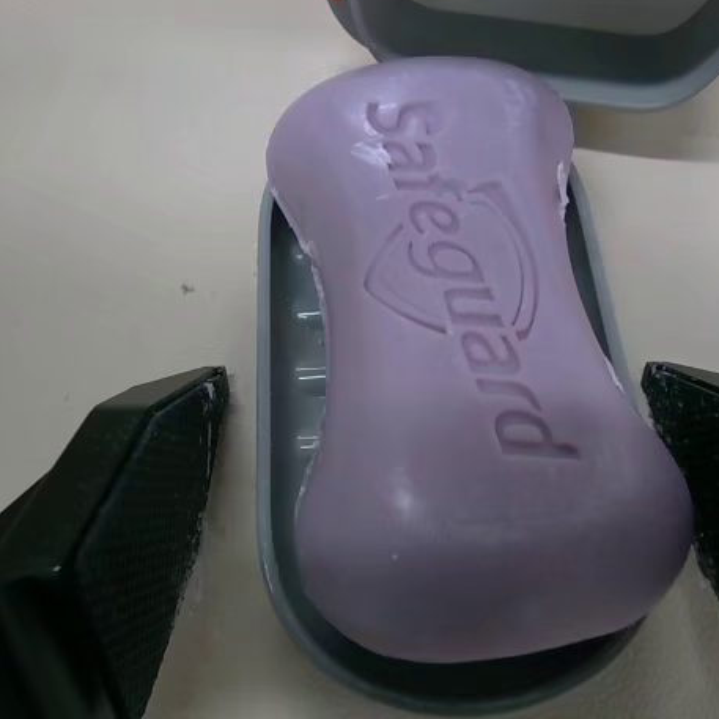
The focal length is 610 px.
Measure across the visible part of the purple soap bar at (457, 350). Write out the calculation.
Real size ≈ 8.6 cm
Edge pixels: (400, 62), (518, 652)
Size in the image = √((518 − 400)² + (652 − 62)²) = 602 px
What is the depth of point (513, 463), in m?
0.071
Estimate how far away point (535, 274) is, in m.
0.082
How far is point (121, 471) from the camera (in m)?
0.064
